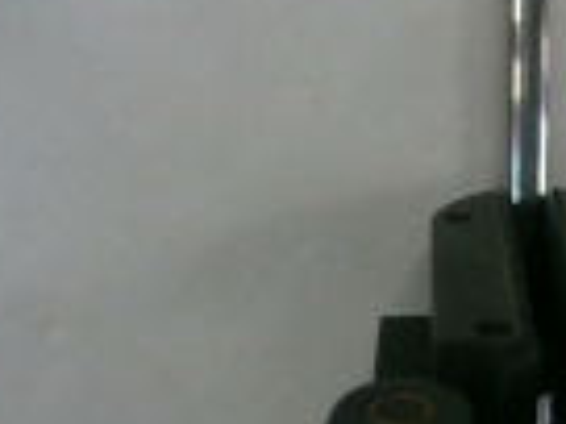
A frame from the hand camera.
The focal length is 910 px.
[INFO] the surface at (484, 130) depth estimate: 107 millimeters.
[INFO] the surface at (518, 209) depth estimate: 106 millimeters.
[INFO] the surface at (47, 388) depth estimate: 115 millimeters.
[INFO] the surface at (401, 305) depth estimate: 110 millimeters.
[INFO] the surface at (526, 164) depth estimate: 107 millimeters.
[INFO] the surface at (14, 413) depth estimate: 115 millimeters.
